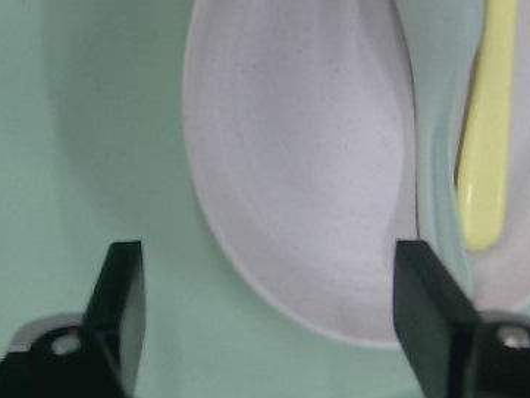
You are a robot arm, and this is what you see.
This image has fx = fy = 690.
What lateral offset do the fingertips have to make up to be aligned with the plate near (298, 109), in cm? 1.4 cm right, more or less.
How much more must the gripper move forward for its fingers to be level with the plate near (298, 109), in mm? 89 mm.
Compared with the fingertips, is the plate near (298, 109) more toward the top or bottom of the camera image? The plate near (298, 109) is nearer the top of the camera image than the fingertips.
